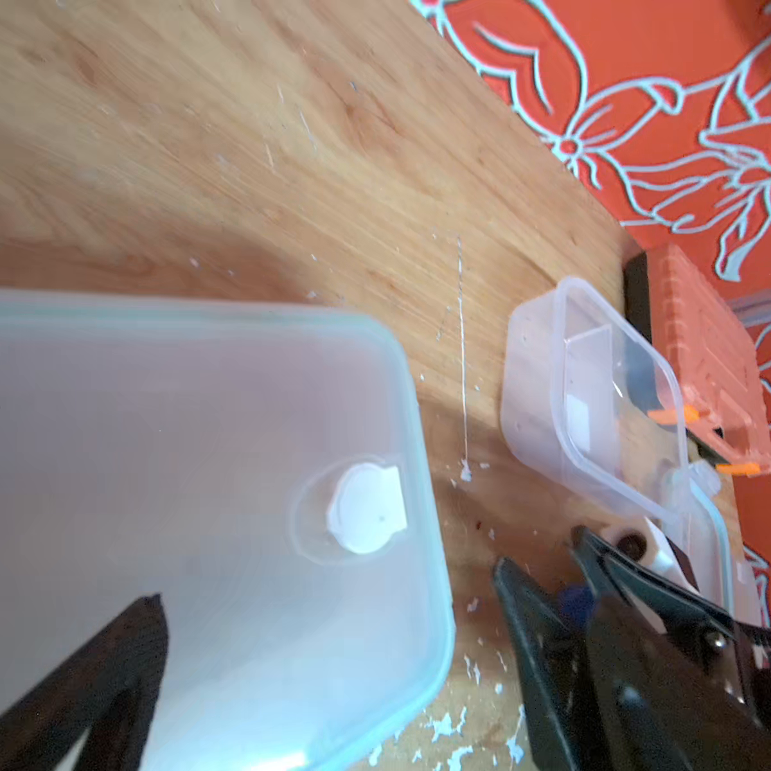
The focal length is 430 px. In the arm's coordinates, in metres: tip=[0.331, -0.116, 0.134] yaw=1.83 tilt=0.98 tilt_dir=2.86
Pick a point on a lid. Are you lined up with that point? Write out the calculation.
Lid: at (19, 459)
Going straight down, the gripper lands at: (205, 575)
Offset right in the picture ≈ -0.071 m
Offset up in the picture ≈ 0.041 m
Picture right, in the arm's axes = (cos(yaw), sin(yaw)) = (cos(1.83), sin(1.83)) = (-0.256, 0.967)
Picture up, in the arm's axes = (-sin(yaw), cos(yaw)) = (-0.967, -0.256)
Move = offset right × picture right + offset up × picture up = -0.071 × (-0.256, 0.967) + 0.041 × (-0.967, -0.256) = (-0.021, -0.079) m
New position = tip + move = (0.331, -0.116) + (-0.021, -0.079) = (0.310, -0.195) m
Distance to move = √((-0.021)² + (-0.079)²) = 0.082 m
Lined up (within 0.02 m)? 0.082 ≥ 0.02, so no
